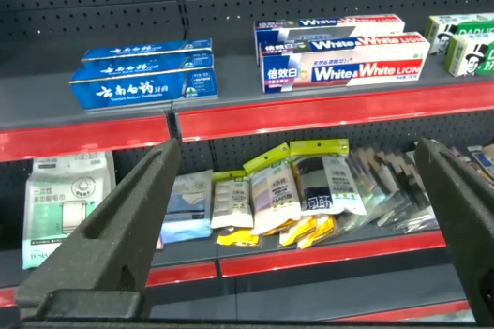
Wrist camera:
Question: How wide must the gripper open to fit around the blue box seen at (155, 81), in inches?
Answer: About 2.4 in across.

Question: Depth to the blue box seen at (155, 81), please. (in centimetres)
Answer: 40.1 cm or so.

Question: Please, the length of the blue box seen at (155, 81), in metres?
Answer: My estimate is 0.176 m.

